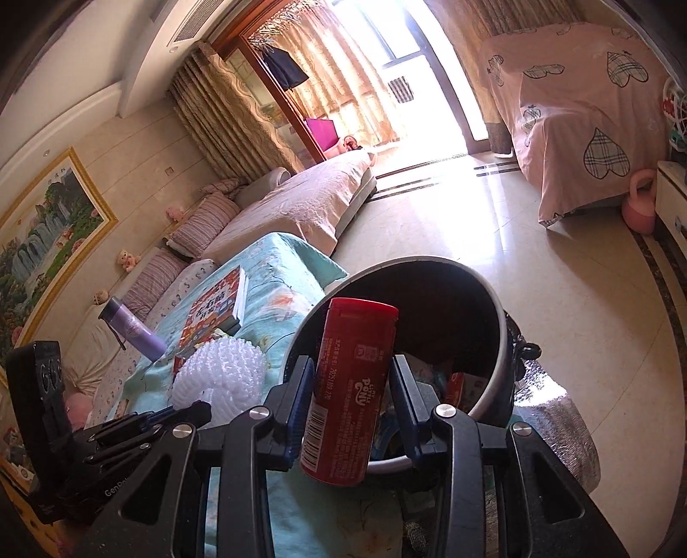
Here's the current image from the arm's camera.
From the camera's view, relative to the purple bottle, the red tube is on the right.
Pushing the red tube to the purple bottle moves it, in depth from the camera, farther
